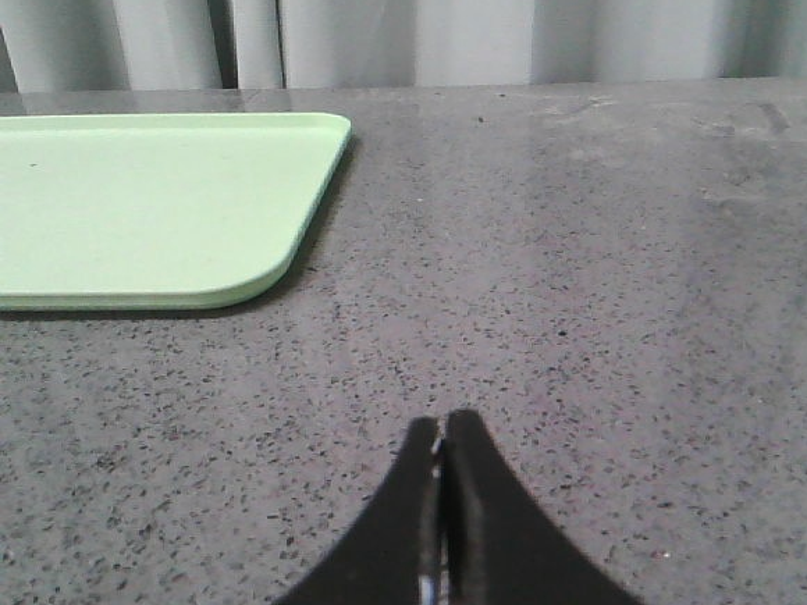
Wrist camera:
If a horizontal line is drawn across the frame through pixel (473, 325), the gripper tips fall below it.
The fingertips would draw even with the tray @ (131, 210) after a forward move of 0.275 m.
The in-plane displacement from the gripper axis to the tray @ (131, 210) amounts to 0.178 m to the left and 0.029 m down.
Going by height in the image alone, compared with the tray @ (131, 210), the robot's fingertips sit lower.
